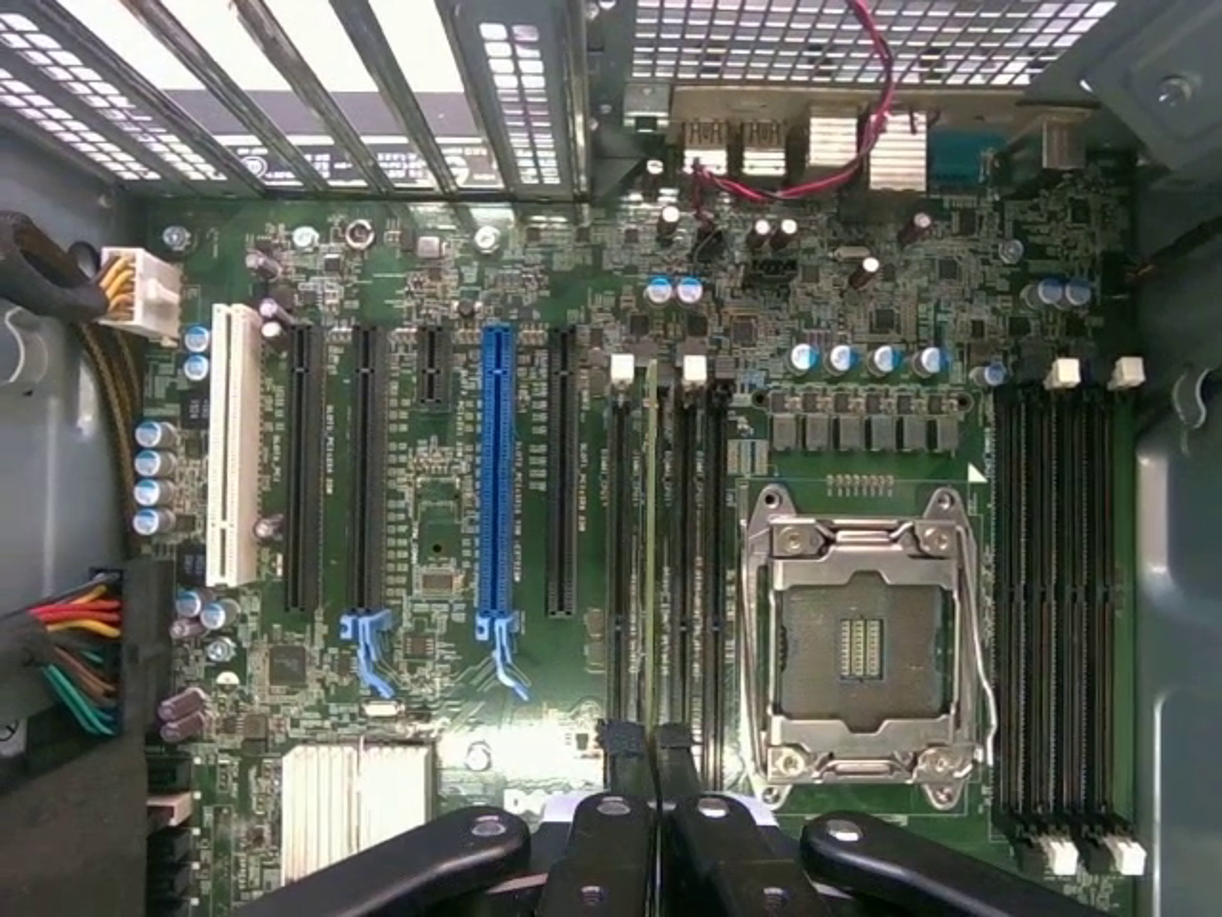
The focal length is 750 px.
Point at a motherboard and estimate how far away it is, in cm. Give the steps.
Position in the image: (760, 476)
Edge pixels: (144, 539), (1131, 535)
Span in pixels = sqrt((1131 - 144)^2 + (539 - 535)^2) = 987 px
Real span ≈ 32.2 cm
Depth = focal length * real span / span in pixels = 750 * 32.2 / 987 = 24.5 cm
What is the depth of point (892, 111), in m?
0.216
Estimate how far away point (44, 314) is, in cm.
19.0
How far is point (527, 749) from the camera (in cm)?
24.1
